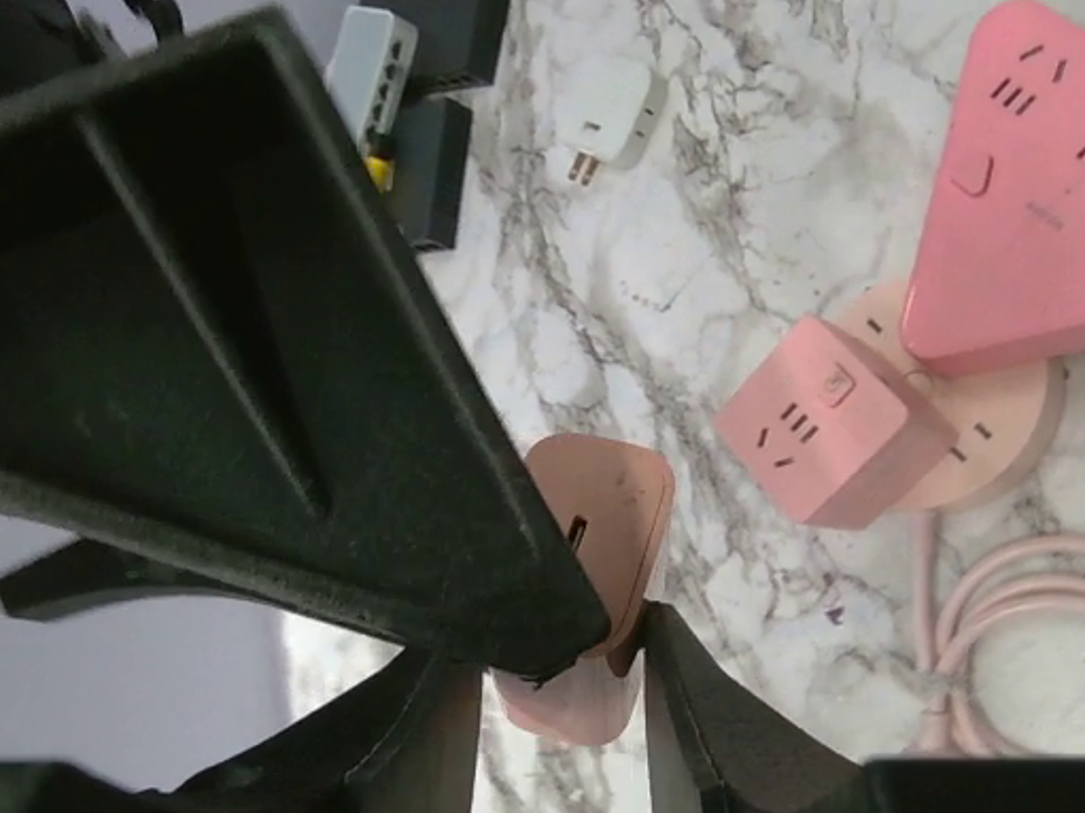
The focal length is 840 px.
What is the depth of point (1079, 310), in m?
0.28
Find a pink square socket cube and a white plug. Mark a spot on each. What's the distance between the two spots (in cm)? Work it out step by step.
Pink square socket cube: pixel (829, 427), depth: about 30.5 cm
White plug: pixel (610, 105), depth: about 48.6 cm
Gap in the image plane: about 22.3 cm
Depth gap = 48.6 - 30.5 = 18.1 cm
Total distance = sqrt(gap in the image plane^2 + depth gap^2) = sqrt(22.3^2 + 18.1^2) = 28.7 cm
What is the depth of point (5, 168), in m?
0.09
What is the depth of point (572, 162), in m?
0.52
